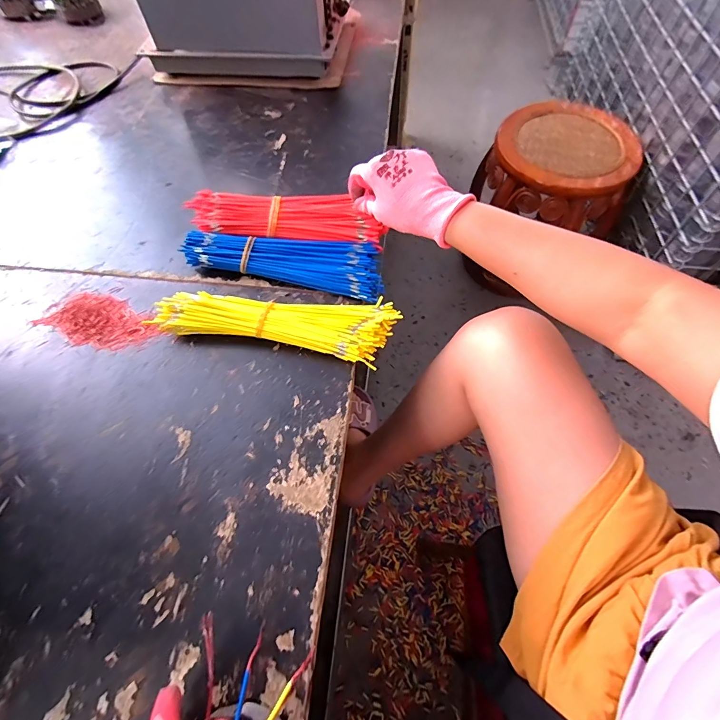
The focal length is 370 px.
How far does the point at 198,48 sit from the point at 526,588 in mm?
986

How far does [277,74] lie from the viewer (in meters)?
0.669

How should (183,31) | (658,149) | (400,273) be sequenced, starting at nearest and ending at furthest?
1. (183,31)
2. (658,149)
3. (400,273)

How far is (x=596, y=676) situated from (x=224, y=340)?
46.7cm

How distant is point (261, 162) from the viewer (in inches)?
22.59

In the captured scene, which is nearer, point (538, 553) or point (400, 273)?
point (538, 553)

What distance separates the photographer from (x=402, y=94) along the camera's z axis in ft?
3.716

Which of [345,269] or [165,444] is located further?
[345,269]

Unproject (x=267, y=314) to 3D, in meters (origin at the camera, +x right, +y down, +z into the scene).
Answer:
(-0.102, -0.051, 0.415)

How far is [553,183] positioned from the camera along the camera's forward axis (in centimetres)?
79.8

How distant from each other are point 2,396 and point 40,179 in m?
0.376

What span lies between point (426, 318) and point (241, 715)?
37.56 inches

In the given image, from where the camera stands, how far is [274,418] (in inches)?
15.17

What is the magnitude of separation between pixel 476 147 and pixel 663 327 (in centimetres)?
145.5

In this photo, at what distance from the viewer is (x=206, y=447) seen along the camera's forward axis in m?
0.376

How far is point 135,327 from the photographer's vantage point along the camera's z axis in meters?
0.441

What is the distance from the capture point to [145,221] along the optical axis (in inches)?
20.52

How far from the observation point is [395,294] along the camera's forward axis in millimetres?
1164

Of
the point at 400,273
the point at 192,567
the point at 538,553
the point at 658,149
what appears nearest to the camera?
the point at 192,567

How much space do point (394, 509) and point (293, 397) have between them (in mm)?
586

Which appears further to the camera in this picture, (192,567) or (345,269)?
(345,269)

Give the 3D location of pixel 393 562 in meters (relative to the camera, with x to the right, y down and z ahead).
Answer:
(0.073, 0.445, 0.820)

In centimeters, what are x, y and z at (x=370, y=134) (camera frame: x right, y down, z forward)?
(1.6, -35.2, 58.4)
